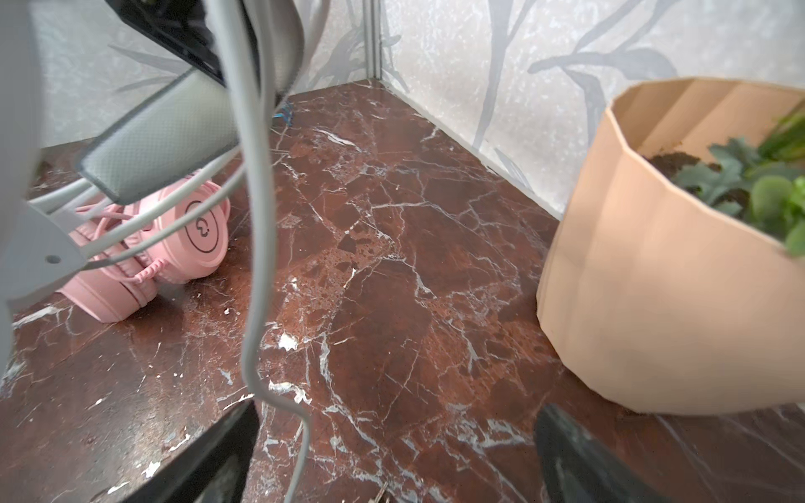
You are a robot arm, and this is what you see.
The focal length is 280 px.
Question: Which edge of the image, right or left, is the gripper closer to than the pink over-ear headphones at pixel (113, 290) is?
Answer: right

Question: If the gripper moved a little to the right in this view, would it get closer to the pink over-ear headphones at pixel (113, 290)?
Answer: no

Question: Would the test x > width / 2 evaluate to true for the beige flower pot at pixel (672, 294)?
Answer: yes

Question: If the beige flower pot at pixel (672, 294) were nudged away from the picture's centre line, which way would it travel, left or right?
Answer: right

